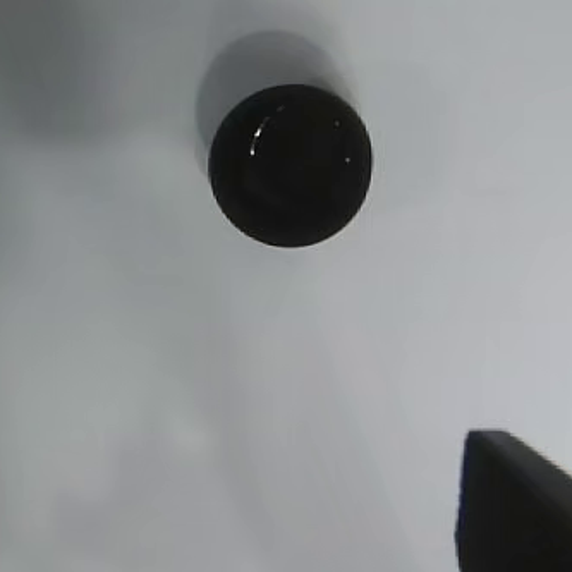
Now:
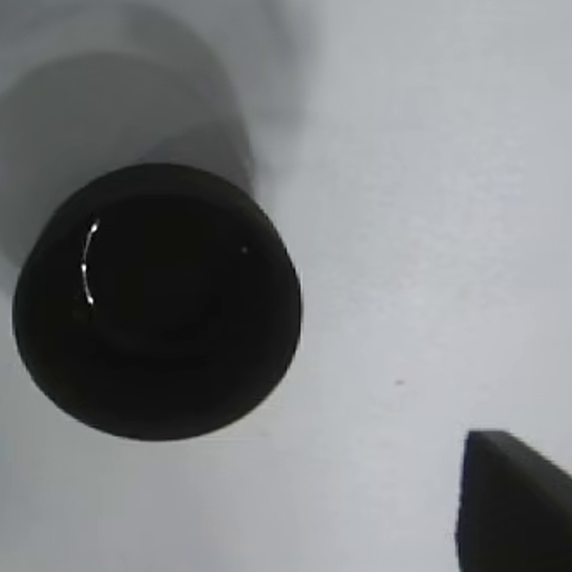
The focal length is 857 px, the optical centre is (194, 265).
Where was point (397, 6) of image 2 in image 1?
[451, 1]
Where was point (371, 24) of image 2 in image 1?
[434, 14]
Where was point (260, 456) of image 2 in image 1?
[365, 329]
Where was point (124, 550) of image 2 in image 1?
[267, 401]
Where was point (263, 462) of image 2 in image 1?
[367, 335]
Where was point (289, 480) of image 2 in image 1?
[387, 350]
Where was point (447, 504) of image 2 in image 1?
[511, 379]
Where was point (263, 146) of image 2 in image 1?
[363, 96]
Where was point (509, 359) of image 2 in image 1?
[552, 258]
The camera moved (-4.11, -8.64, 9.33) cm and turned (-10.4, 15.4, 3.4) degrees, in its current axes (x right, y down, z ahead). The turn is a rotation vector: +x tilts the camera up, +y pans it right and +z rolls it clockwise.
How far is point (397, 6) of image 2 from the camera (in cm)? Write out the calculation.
In image 1: (451, 1)
Lens distortion: small
Corrected for the turn = (451, 1) rotated by (10.4, -15.4, -3.4) degrees = (202, -175)
Parallax in x = 202 - 397 = -195 px
Pixels from centre = 202 - 194 = 8 px
Depth = (focal length × move right - pixels from centre × move ahead) / parallax = (857 × (-4.11) - 8 × 9.33) / (-195) = (-3522.27 - 74.64) / (-195) = -3596.91 / (-195) = 18.4 cm
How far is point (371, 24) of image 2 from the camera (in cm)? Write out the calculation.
In image 1: (434, 14)
Lens distortion: small
Corrected for the turn = (434, 14) rotated by (10.4, -15.4, -3.4) degrees = (185, -162)
Parallax in x = 185 - 371 = -186 px
Pixels from centre = 185 - 194 = -9 px
Depth = (focal length × move right - pixels from centre × move ahead) / parallax = (857 × (-4.11) - (-9) × 9.33) / (-186) = (-3522.27 - (-83.97)) / (-186) = -3438.3 / (-186) = 18.5 cm
